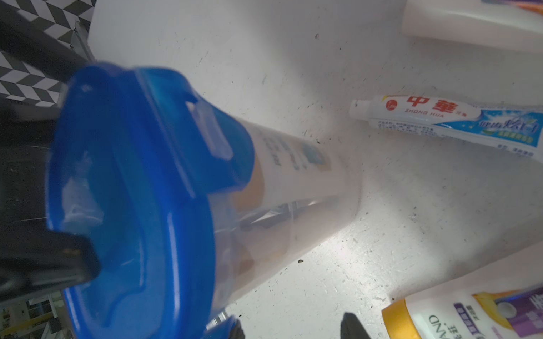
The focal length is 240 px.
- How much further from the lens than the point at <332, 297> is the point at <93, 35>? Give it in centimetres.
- 24.3 cm, approximately.
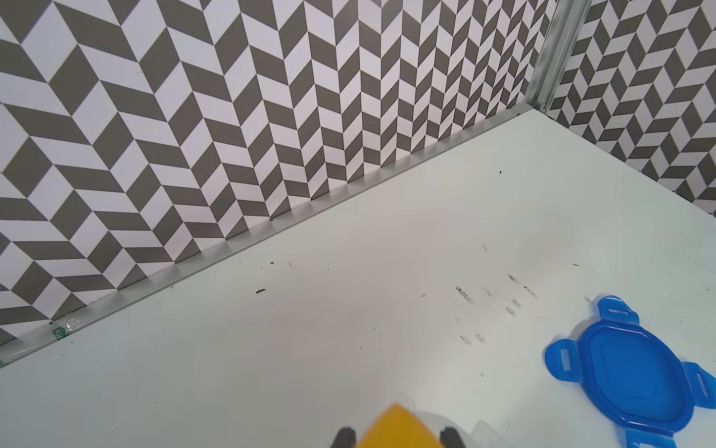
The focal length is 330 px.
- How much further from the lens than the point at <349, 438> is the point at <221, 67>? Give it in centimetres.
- 17.9 cm, approximately.
